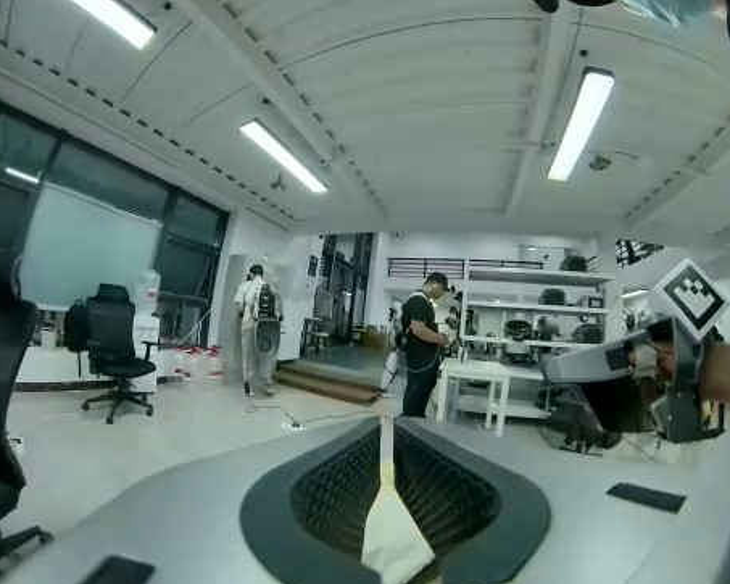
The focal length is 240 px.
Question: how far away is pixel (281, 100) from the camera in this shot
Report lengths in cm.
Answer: It's 171.5 centimetres away.

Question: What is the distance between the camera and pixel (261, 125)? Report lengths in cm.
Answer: Depth: 181.1 centimetres.

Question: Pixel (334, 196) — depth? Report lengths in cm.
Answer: Its depth is about 374.7 centimetres.

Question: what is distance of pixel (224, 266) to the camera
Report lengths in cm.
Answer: It's roughly 361.5 centimetres from the lens.

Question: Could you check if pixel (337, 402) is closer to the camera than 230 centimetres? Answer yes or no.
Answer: No.

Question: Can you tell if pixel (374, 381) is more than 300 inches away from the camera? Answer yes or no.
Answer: No.

